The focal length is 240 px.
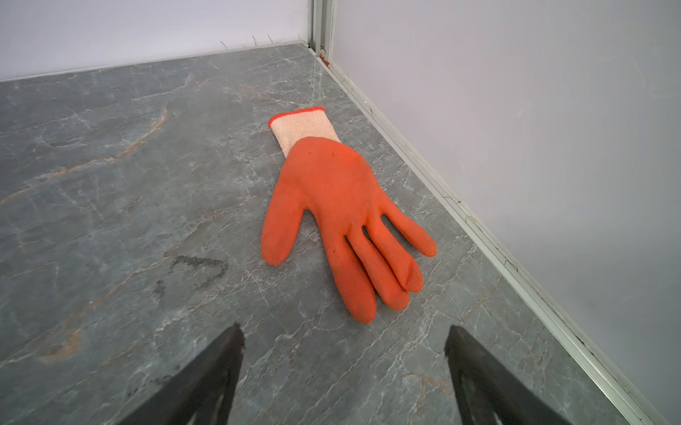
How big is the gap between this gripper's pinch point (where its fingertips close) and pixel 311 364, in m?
0.089

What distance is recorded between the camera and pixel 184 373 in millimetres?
68

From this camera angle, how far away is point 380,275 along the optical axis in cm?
18.6

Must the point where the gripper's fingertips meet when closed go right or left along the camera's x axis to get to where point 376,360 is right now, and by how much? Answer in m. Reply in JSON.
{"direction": "right", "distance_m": 0.024}

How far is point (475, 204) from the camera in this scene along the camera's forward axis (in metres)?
0.305

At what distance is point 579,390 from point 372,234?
0.612 ft

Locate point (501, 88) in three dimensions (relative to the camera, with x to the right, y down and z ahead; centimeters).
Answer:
(15.9, -11.0, 24.2)

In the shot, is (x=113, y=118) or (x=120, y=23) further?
(x=120, y=23)

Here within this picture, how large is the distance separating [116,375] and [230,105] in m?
0.258

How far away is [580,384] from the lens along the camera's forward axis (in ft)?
0.593

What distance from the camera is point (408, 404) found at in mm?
159

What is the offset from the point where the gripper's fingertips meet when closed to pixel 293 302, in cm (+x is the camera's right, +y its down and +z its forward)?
(-3.8, 2.0, 8.8)

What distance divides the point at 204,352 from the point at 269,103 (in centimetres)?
28.6

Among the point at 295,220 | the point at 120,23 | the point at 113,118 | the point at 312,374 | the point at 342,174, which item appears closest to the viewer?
the point at 312,374

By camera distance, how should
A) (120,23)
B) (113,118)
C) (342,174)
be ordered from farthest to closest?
(120,23) > (113,118) > (342,174)

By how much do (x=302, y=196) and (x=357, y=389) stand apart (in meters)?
0.142

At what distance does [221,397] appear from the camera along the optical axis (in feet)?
0.268

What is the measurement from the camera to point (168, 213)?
0.207m

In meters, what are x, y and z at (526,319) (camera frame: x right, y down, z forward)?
(0.153, 0.091, 0.201)

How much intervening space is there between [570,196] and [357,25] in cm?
35.0

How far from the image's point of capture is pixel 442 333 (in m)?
0.186

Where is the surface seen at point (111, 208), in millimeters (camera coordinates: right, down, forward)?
(-197, 3, 202)

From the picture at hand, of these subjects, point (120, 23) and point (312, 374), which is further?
point (120, 23)

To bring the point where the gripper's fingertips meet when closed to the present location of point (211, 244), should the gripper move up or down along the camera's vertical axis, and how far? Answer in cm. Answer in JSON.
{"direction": "up", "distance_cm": 1.9}

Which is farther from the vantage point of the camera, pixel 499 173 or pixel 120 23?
pixel 120 23

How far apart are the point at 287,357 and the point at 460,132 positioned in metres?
0.287

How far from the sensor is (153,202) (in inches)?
8.27
